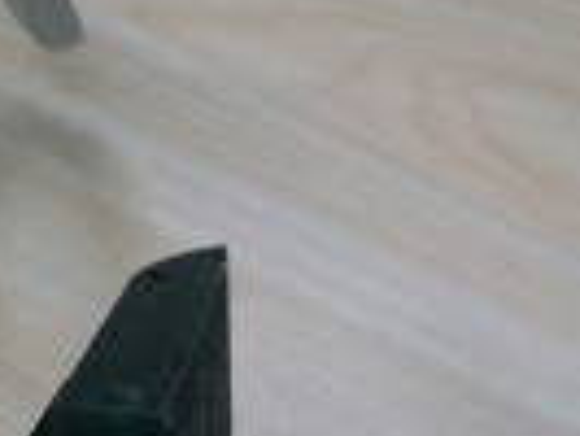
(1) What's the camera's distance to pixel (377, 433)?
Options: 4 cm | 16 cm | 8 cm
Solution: 16 cm
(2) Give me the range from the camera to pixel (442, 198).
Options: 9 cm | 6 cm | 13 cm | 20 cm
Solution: 20 cm
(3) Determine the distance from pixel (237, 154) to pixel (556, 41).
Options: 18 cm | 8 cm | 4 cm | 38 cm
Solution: 8 cm
